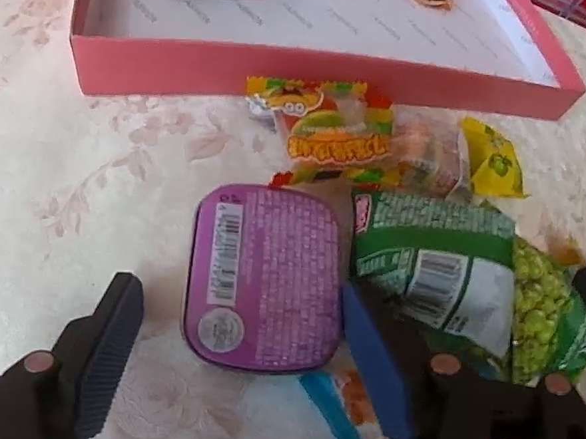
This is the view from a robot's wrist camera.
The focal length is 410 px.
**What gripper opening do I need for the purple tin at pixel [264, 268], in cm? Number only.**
4.3

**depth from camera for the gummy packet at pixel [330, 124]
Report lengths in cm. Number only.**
13.9

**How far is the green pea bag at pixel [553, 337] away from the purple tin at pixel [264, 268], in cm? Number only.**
10.2

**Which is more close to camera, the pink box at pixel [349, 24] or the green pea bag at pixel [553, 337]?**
green pea bag

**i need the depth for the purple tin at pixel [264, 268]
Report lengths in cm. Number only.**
11.1

